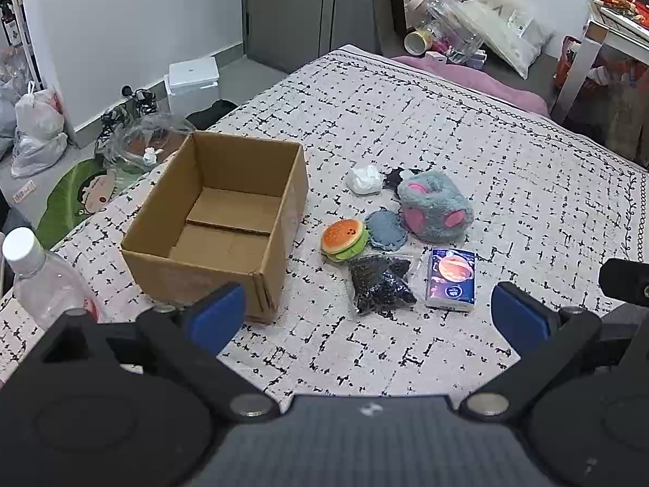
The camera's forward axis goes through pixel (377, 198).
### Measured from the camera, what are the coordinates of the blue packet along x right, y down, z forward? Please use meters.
(0.089, 0.088, 0.436)

